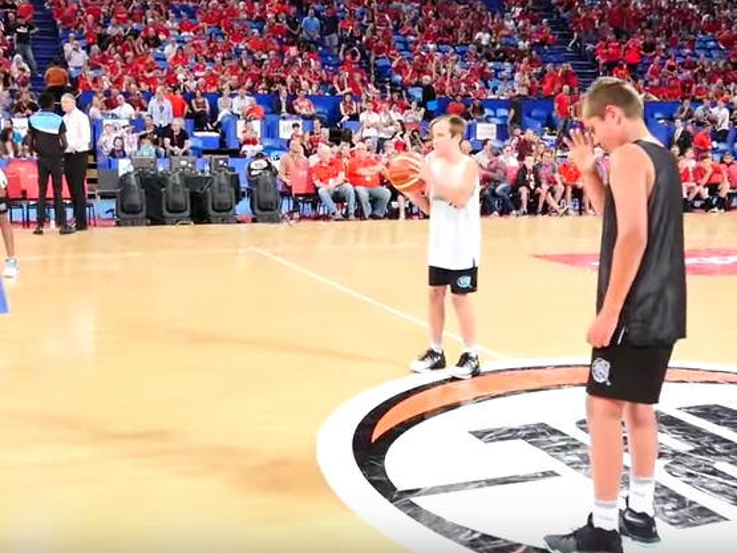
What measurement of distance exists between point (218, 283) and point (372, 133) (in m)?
9.01

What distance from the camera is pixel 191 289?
9321 millimetres

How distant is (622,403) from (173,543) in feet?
5.15

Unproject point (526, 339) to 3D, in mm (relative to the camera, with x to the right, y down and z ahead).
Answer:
(1062, 425, 7291)

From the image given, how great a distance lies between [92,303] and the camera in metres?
8.46

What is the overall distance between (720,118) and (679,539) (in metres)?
19.2

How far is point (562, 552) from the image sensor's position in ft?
11.6

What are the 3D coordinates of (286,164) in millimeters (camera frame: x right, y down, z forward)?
(-1233, -1680, 16003)

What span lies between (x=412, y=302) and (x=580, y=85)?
1749 centimetres

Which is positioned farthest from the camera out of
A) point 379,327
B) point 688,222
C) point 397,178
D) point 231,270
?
point 688,222

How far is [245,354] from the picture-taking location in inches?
266

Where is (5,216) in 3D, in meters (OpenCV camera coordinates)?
(-3.42, -0.57, 9.95)

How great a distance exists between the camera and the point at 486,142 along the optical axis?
17.4 metres

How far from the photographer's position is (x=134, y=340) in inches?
279

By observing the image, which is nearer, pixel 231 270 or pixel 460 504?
pixel 460 504

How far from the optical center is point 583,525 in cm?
372

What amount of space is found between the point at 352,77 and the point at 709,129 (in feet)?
23.2

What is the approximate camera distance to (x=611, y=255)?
3457 mm

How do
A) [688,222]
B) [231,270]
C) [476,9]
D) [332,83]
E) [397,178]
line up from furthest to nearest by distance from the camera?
[476,9], [332,83], [688,222], [231,270], [397,178]

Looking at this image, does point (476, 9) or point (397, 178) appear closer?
point (397, 178)

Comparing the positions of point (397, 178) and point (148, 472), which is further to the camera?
point (397, 178)

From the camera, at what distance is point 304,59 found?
21257 mm

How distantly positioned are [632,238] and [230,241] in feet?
32.8
